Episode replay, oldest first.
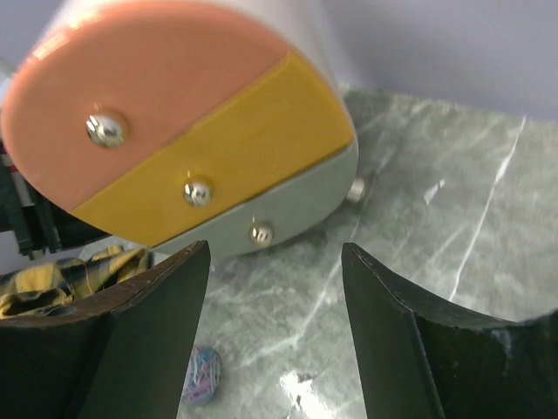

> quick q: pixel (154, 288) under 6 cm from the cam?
Nope
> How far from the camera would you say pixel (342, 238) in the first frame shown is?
32.6 cm
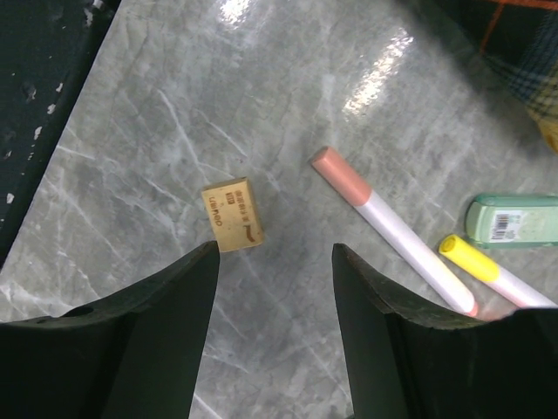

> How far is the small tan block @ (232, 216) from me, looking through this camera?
16.3 cm
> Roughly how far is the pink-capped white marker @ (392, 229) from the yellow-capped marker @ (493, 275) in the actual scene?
6.2 cm
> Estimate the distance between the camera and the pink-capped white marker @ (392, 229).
17.2 cm
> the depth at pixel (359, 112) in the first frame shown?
38.0 cm
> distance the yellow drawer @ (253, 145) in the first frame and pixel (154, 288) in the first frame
14.6 cm
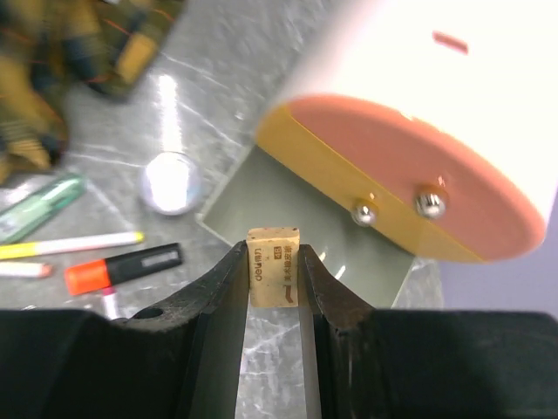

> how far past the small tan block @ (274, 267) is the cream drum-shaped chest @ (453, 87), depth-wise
5.1 cm
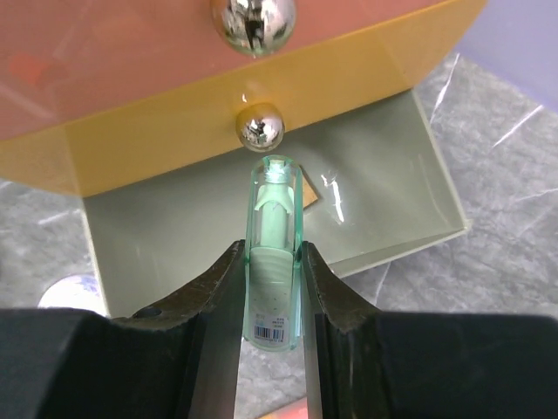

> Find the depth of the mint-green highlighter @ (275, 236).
13.9 cm
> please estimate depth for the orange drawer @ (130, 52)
9.9 cm
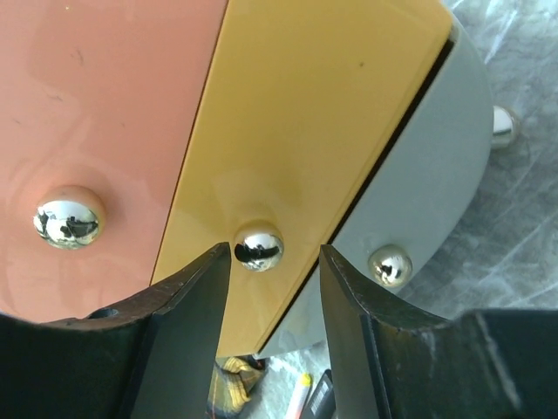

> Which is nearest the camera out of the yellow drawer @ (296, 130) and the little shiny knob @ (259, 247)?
The yellow drawer
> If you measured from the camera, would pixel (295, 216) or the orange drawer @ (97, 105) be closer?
The orange drawer @ (97, 105)
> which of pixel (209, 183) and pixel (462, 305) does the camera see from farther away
Pixel (462, 305)
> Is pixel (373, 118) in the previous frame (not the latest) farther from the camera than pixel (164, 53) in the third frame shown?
Nope
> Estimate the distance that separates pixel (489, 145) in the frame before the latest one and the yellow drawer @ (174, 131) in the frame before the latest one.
28.8 cm
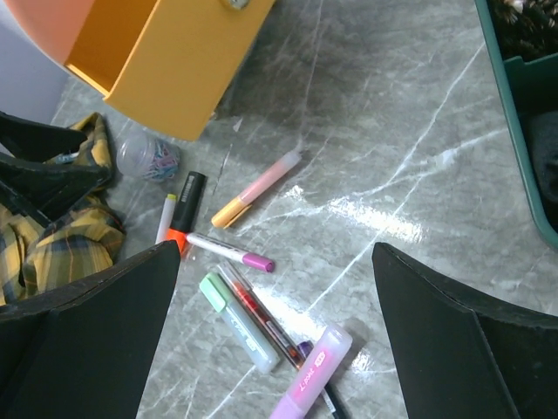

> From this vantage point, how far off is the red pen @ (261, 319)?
32.5 cm
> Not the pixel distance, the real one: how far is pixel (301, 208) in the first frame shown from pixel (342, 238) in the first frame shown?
6.0 cm
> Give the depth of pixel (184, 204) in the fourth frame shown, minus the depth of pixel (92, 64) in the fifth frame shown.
16.1 cm
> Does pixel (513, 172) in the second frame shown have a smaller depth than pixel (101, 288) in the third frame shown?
Yep
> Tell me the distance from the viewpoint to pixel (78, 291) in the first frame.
46.6 cm
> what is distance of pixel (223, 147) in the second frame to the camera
16.4 cm
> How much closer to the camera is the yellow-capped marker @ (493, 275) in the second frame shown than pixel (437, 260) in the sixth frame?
8.2 cm
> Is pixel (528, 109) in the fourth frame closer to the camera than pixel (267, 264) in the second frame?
Nope
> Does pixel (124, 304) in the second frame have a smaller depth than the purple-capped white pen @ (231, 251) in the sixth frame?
Yep
